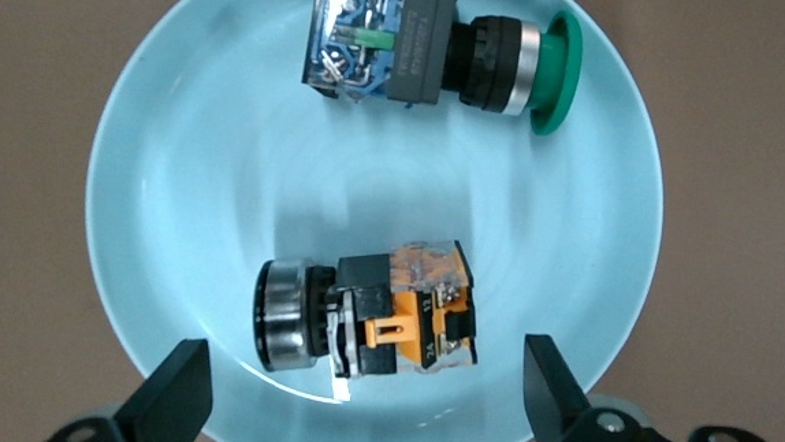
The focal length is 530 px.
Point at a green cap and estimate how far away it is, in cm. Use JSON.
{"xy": [555, 75], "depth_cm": 15.5}
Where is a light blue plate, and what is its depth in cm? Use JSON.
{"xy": [208, 170], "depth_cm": 18.1}
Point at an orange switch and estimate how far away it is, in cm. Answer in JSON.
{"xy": [372, 314], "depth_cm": 15.7}
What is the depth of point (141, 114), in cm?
16.8
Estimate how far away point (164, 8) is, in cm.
17.5
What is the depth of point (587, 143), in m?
0.185
